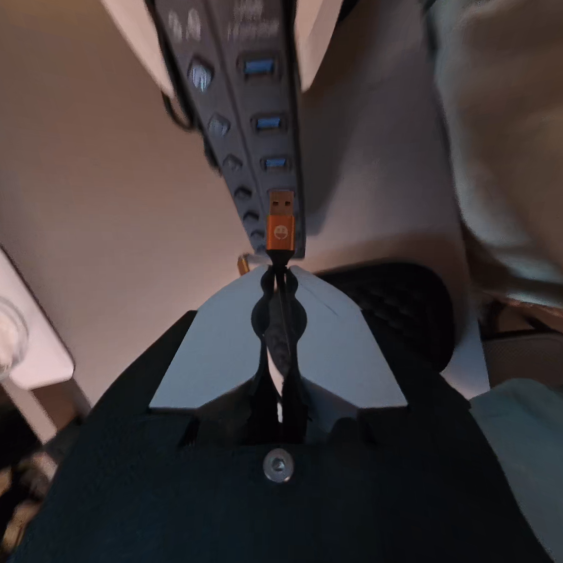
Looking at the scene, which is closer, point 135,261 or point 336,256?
point 336,256

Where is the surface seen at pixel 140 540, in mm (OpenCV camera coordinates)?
(-22, 41, 40)

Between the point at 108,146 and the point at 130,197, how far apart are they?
0.176ft

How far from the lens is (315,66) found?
11.1cm

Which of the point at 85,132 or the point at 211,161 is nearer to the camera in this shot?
the point at 211,161

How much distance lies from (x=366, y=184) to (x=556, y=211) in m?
0.124

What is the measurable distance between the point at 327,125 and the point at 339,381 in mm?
221

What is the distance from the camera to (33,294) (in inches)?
15.00

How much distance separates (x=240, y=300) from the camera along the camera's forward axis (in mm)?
100

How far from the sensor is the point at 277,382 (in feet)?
1.040

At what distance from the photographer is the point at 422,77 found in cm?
19.6

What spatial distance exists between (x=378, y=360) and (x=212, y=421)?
4.8 cm

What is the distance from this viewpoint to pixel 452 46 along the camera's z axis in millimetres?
175

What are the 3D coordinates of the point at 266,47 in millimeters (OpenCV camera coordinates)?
(-5, -86, 97)

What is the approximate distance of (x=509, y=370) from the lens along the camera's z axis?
27.8 cm

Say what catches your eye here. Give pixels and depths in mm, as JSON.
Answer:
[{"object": "orange plug", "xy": [280, 222], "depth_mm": 132}, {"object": "hub", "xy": [260, 129], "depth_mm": 126}]

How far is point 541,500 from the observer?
0.488ft

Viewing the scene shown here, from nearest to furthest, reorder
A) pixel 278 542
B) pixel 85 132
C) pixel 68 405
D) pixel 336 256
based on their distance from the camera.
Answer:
pixel 278 542, pixel 336 256, pixel 85 132, pixel 68 405
